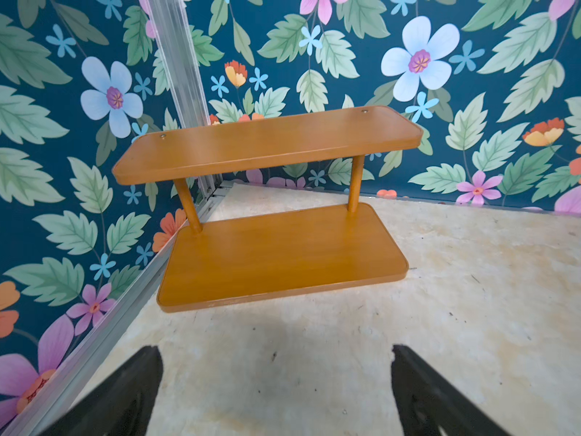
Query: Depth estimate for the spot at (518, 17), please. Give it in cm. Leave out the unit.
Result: 28.1
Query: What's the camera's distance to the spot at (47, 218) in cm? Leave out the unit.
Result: 24.3
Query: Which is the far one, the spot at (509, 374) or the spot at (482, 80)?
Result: spot at (482, 80)
